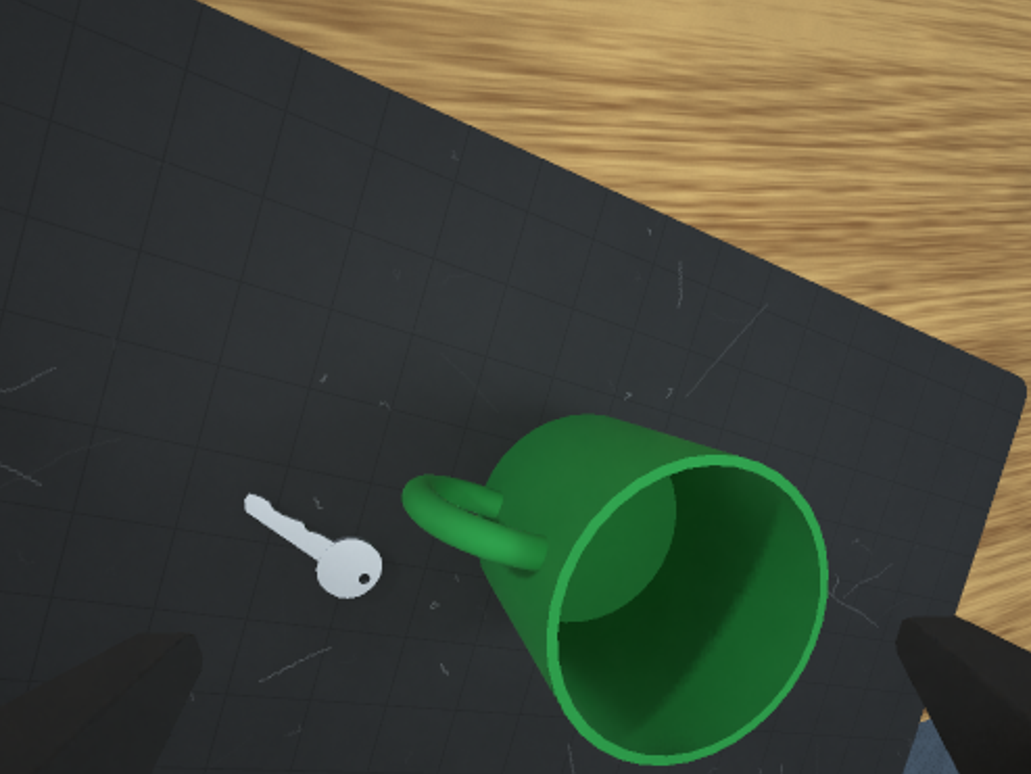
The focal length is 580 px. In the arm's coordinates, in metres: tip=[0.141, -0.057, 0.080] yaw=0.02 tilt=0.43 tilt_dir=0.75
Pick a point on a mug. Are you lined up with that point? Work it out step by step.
Mug: pixel (650, 587)
Where the gripper would land: (418, 442)
Offset right in the picture ≈ 0.094 m
Offset up in the picture ≈ -0.070 m
Picture right, in the arm's axes = (cos(yaw), sin(yaw)) = (cos(0.02), sin(0.02)) = (1.000, 0.020)
Picture up, in the arm's axes = (-sin(yaw), cos(yaw)) = (-0.020, 1.000)
Move = offset right × picture right + offset up × picture up = 0.094 × (1.000, 0.020) + (-0.070) × (-0.020, 1.000) = (0.095, -0.068) m
Target = tip + move = (0.141, -0.057) + (0.095, -0.068) = (0.236, -0.125) m
Length of the move = √(0.095² + (-0.068)²) = 0.117 m
Lined up (within 0.02 m)? 0.117 ≥ 0.02, so no
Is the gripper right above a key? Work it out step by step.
Key: pixel (328, 553)
Where the gripper would land: (418, 442)
Offset right in the picture ≈ -0.034 m
Offset up in the picture ≈ -0.037 m
Picture right, in the arm's axes = (cos(yaw), sin(yaw)) = (cos(0.02), sin(0.02)) = (1.000, 0.020)
Picture up, in the arm's axes = (-sin(yaw), cos(yaw)) = (-0.020, 1.000)
Move = offset right × picture right + offset up × picture up = -0.034 × (1.000, 0.020) + (-0.037) × (-0.020, 1.000) = (-0.033, -0.038) m
Target = tip + move = (0.141, -0.057) + (-0.033, -0.038) = (0.108, -0.095) m
Length of the move = √((-0.033)² + (-0.038)²) = 0.050 m
Lined up (within 0.02 m)? 0.050 ≥ 0.02, so no
